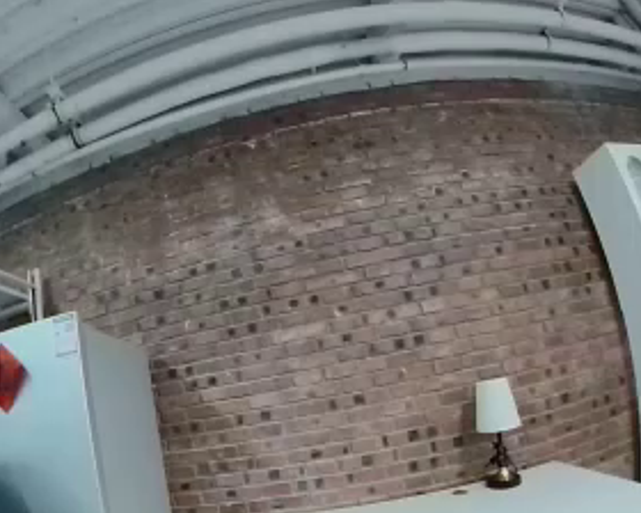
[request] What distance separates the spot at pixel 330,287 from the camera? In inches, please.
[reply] It's roughly 57.2 in from the lens.
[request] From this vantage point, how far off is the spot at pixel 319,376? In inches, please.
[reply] Maybe 51.9 in.
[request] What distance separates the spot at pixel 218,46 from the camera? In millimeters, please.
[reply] 1332 mm from the camera.
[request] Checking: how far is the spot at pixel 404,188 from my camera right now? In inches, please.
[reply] The depth is 65.3 in.
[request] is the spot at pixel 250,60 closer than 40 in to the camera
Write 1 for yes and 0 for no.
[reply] 0
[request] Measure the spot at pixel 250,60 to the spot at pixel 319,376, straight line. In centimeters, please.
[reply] roughly 144.1 cm
